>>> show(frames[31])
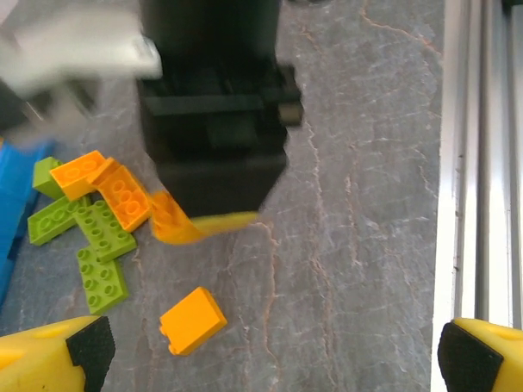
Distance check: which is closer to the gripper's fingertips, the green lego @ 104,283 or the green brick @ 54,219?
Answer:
green lego
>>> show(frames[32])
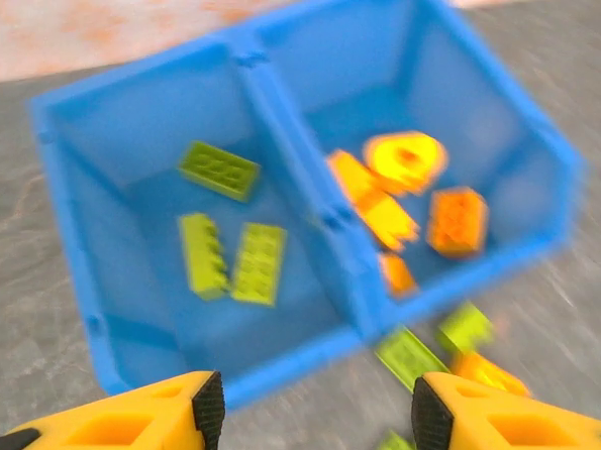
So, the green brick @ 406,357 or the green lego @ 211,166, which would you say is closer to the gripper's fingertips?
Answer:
green brick
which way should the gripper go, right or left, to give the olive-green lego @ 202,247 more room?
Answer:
right
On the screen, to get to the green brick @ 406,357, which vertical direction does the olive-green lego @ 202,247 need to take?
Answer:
down
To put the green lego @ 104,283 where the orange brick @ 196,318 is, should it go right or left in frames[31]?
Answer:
right
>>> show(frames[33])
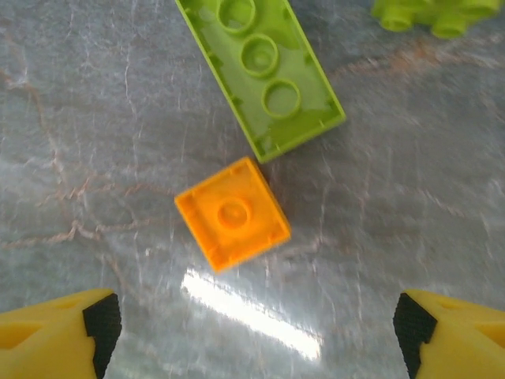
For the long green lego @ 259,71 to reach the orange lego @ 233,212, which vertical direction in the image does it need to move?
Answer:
down
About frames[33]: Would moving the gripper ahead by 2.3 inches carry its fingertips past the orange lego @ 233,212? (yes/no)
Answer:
yes
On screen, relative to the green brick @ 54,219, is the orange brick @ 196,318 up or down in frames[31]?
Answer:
down
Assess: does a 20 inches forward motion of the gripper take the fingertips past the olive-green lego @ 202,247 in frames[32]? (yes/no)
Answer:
yes
